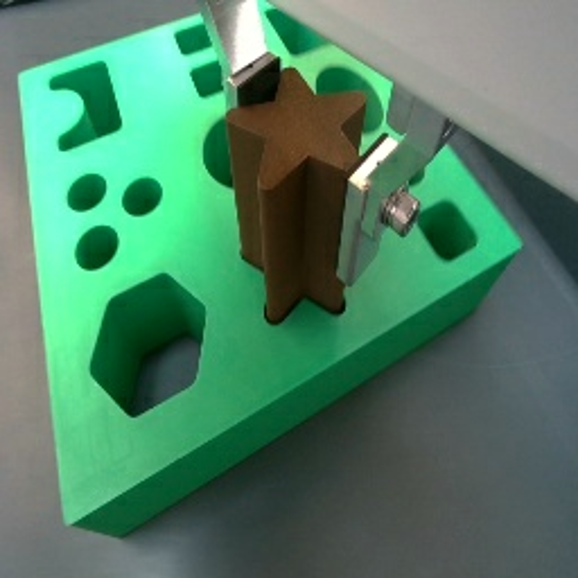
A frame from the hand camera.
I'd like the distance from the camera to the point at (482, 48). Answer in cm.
Maybe 6.5 centimetres.
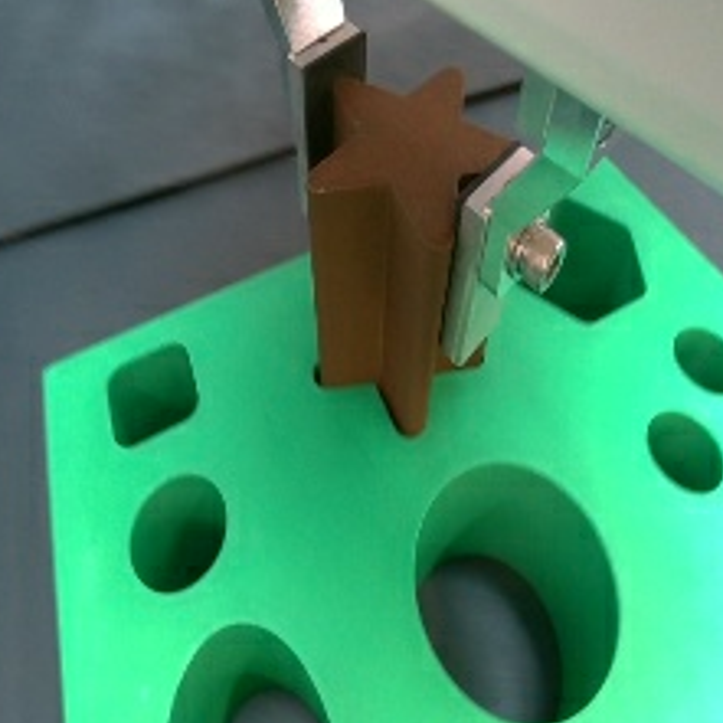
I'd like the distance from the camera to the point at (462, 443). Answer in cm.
Maybe 14.8 centimetres.
